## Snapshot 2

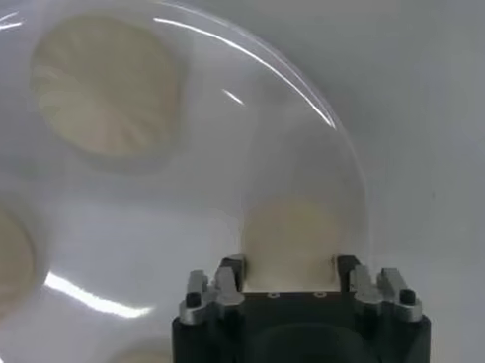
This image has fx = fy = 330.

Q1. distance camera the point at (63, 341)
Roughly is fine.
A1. Depth: 223mm.

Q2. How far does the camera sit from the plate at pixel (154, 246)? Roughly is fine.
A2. Maybe 229mm.

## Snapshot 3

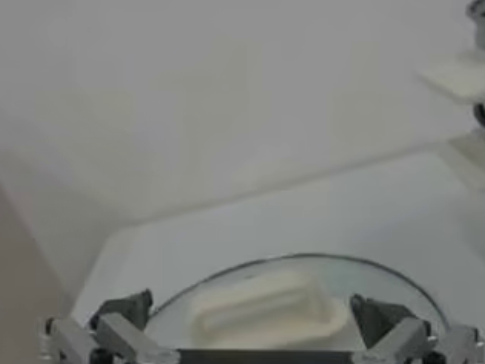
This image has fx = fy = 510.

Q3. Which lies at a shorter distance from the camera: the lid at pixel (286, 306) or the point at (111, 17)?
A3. Pretty sure it's the lid at pixel (286, 306).

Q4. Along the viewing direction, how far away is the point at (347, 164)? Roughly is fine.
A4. The point at (347, 164) sits about 692mm away.

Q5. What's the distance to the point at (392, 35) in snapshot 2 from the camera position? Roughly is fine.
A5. The depth is 255mm.

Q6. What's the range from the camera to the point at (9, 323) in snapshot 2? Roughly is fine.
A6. Estimated at 220mm.

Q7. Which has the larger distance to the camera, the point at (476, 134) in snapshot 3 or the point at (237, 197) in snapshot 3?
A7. The point at (237, 197) in snapshot 3.

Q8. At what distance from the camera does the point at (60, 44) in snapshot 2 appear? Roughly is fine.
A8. Around 201mm.

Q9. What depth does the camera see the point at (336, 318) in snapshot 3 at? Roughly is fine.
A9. The camera is 387mm from the point at (336, 318) in snapshot 3.

